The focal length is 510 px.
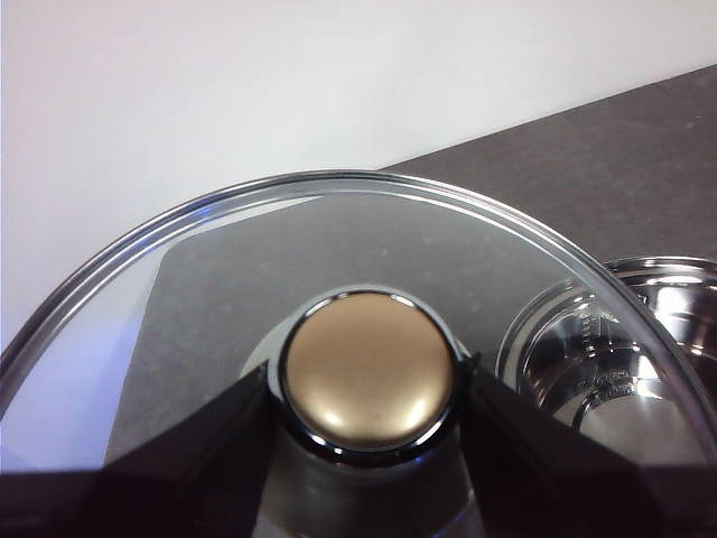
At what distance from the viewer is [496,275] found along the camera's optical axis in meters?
0.614

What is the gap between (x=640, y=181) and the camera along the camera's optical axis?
679 millimetres

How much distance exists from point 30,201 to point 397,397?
2.776 feet

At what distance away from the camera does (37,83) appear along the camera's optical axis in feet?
2.177

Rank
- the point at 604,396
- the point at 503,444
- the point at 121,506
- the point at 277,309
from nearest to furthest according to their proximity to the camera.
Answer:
1. the point at 121,506
2. the point at 503,444
3. the point at 604,396
4. the point at 277,309

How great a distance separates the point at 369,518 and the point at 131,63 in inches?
28.37

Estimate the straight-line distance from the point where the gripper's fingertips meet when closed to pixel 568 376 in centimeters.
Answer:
32.9

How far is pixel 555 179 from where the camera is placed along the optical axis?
0.727 meters

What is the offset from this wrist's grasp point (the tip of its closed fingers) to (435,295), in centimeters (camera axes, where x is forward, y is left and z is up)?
(47.9, -8.2, -0.4)

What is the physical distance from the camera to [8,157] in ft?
2.348

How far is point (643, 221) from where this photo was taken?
2.060ft

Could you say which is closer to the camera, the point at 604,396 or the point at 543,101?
the point at 604,396

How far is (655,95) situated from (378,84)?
0.442 meters

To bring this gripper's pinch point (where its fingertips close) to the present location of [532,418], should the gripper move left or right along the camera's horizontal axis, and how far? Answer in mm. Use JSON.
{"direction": "right", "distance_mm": 31}

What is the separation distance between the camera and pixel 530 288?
1.955ft

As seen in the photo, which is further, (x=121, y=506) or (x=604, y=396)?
(x=604, y=396)

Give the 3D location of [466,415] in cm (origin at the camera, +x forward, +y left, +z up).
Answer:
(11.3, -2.2, -3.2)

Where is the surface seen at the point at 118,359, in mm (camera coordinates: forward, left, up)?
(808, 393, -141)

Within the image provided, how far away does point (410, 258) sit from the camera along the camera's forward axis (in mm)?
679

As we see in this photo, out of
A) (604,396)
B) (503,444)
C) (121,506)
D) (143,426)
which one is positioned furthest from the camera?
(143,426)

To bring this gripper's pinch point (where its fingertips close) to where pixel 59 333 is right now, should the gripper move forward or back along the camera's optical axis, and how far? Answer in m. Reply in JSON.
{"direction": "forward", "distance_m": 0.028}

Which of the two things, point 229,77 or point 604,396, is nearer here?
point 604,396

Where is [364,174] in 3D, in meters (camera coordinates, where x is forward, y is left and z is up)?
(0.191, 0.001, 0.036)

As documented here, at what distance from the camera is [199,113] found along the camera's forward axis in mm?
732

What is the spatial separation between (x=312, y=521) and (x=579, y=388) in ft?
1.182

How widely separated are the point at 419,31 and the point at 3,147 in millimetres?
599

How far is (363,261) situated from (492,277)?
182 millimetres
